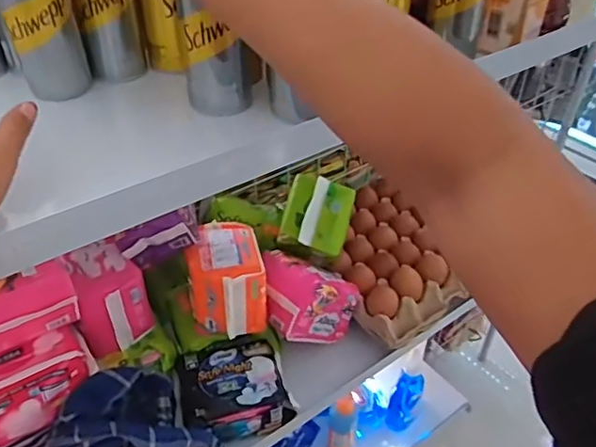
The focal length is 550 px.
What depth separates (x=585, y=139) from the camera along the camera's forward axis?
7.770 ft

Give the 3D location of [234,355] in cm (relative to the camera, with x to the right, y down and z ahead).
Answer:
(-7.5, 15.7, 65.7)

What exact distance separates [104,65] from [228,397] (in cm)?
37.1

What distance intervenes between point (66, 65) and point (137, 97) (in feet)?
0.244

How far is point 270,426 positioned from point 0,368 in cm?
29.4

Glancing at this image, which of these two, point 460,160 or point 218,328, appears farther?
point 218,328

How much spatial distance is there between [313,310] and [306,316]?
0.043 ft

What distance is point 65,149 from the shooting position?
49.8 centimetres

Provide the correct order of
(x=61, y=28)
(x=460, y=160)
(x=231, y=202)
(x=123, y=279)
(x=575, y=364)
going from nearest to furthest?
(x=575, y=364)
(x=460, y=160)
(x=61, y=28)
(x=123, y=279)
(x=231, y=202)

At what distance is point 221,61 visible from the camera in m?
0.434

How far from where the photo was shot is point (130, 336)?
0.650 m

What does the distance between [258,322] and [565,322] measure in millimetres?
465

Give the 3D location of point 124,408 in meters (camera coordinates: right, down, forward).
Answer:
(-0.190, 0.203, 0.604)

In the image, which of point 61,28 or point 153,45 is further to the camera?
point 153,45

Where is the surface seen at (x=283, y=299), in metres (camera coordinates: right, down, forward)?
(-0.017, 0.091, 0.663)

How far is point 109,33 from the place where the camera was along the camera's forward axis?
47.3 cm

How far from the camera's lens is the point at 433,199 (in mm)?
271

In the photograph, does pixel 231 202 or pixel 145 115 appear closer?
pixel 145 115

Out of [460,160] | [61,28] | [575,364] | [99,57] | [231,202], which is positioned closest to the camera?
[575,364]

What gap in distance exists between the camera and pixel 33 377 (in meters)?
0.538

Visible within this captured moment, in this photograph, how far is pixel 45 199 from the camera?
491 mm

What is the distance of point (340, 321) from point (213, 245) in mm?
201

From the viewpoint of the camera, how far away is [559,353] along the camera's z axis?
0.734ft
